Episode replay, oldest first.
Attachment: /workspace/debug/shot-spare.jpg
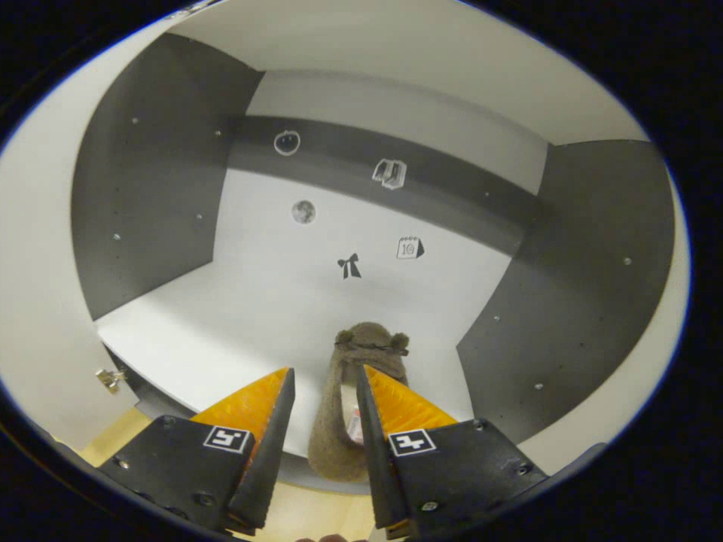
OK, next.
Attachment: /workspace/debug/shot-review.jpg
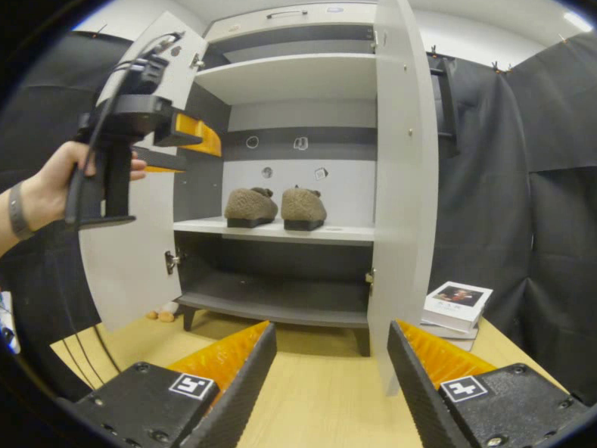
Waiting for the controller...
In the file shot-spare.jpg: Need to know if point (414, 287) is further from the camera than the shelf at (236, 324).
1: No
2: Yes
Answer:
2
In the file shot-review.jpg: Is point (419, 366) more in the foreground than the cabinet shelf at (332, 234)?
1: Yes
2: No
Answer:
1
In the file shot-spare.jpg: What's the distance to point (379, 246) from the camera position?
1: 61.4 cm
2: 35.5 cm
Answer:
2
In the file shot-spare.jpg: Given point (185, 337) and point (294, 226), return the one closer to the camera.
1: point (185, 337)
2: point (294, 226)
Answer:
1
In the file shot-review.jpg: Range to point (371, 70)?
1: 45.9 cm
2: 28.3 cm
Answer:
1
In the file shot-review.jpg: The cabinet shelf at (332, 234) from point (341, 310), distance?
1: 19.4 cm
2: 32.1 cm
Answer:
1
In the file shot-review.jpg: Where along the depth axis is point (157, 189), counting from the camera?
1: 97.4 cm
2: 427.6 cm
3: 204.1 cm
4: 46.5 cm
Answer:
4
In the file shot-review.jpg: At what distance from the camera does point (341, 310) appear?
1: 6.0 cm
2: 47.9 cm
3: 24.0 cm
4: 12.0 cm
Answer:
2
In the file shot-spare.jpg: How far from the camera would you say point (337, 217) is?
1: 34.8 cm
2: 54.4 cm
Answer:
1
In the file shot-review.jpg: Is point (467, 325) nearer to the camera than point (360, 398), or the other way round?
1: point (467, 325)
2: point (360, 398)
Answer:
2
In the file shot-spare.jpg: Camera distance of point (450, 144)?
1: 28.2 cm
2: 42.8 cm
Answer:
1
